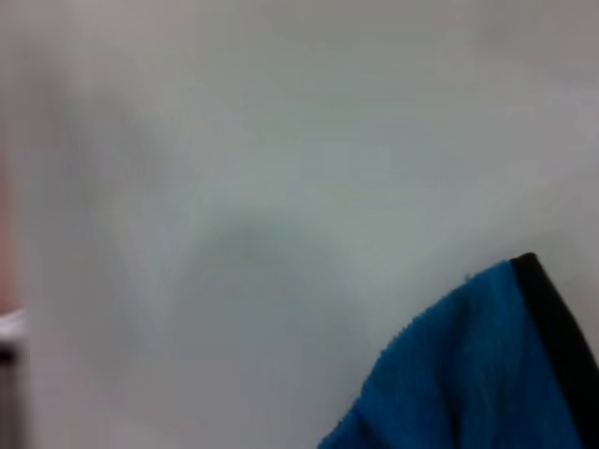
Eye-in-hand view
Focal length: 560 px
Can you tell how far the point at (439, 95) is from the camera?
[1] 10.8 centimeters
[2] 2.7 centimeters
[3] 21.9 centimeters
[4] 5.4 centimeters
3
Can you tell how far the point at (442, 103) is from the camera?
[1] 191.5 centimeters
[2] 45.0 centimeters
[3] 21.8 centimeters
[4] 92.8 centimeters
3
